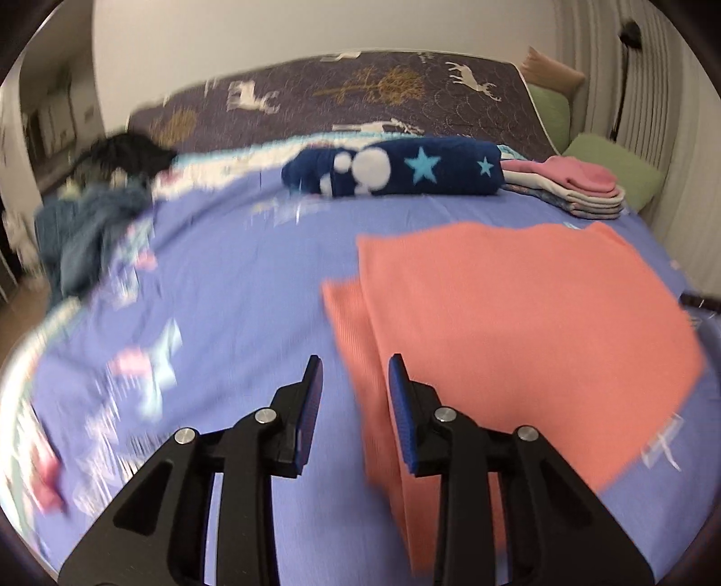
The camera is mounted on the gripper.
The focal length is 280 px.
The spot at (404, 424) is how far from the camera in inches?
3.0 inches
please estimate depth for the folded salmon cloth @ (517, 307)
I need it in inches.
8.0 inches
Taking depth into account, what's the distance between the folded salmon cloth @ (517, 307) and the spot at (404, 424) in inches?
6.9 inches
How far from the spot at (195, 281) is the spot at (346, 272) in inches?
10.7 inches
